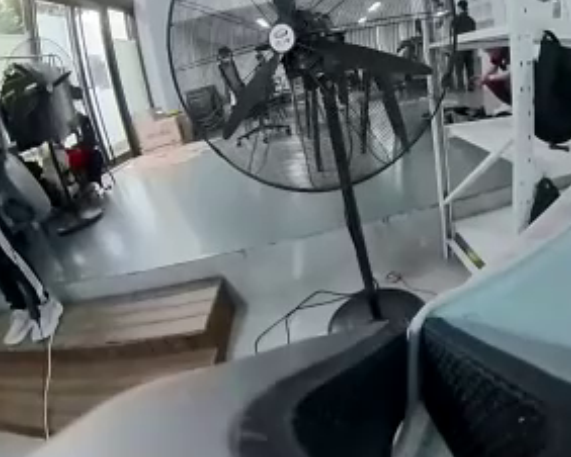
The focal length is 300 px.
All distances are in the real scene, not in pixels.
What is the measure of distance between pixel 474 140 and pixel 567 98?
454 millimetres

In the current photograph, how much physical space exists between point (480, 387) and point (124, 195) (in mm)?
3406

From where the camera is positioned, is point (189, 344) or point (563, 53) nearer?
point (563, 53)

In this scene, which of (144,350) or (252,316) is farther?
(252,316)

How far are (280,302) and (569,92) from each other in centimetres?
145.0

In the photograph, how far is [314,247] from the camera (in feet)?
4.972

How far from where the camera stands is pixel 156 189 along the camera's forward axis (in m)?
2.953

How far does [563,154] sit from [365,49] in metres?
0.592

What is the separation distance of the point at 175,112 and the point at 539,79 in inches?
206.57

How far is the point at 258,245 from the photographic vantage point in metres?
1.542

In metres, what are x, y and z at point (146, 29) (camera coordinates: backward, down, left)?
(-4.768, -3.179, 2.615)

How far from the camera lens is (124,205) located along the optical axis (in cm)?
276.8

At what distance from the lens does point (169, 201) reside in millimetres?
2570

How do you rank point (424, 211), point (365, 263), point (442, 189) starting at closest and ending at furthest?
point (365, 263) < point (442, 189) < point (424, 211)

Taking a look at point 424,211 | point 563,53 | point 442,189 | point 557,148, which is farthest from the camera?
point 424,211

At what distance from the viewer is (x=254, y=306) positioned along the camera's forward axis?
1.588 m

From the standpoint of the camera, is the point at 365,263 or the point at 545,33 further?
the point at 365,263

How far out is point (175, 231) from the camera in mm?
1975

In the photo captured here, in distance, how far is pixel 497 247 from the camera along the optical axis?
3.633 feet

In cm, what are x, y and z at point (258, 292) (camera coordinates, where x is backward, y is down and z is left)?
(-160.7, 31.4, 14.0)

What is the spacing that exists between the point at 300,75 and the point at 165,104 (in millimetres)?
5109

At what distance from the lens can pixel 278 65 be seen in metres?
0.725

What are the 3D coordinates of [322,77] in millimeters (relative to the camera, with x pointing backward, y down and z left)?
(-728, -381, -77)
